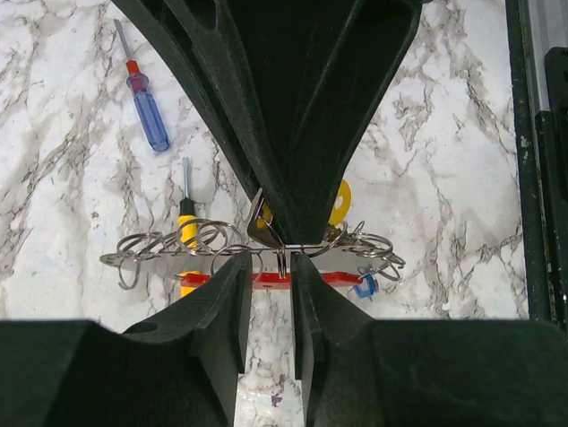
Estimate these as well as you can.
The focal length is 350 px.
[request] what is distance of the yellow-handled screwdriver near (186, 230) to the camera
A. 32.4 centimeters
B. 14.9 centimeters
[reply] A. 32.4 centimeters
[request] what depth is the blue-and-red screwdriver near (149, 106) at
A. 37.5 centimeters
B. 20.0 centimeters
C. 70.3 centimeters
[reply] A. 37.5 centimeters
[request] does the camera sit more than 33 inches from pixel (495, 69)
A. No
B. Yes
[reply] A. No
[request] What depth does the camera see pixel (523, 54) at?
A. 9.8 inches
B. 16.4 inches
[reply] B. 16.4 inches
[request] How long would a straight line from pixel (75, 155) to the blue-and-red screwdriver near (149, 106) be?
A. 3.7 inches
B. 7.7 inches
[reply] A. 3.7 inches
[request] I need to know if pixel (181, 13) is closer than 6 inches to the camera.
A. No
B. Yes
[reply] B. Yes
